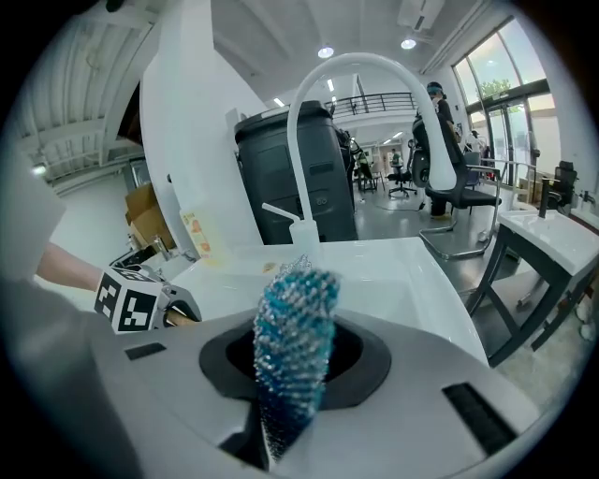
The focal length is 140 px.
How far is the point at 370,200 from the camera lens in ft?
8.491

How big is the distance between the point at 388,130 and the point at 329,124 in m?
4.870

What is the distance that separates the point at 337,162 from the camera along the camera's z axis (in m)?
0.631

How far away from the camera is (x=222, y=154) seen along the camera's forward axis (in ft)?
1.741

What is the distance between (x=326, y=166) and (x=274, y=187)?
0.272 meters

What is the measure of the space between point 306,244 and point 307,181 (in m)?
0.473

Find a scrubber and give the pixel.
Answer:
(292,328)

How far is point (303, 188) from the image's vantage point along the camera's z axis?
0.240 metres

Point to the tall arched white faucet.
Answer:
(364, 59)

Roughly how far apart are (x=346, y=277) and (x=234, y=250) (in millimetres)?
381

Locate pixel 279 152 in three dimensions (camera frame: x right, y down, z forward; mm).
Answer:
(-91, -407, 613)

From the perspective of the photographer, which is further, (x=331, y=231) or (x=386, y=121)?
(x=386, y=121)

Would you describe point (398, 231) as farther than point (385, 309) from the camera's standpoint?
Yes

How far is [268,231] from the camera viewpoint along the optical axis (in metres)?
0.790

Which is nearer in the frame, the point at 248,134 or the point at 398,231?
the point at 248,134

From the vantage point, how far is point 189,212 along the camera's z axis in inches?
13.39

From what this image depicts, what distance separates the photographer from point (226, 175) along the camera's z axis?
1.815ft

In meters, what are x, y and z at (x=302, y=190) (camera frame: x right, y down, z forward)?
(0.008, -0.084, 0.241)

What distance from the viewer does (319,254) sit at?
29.9 centimetres
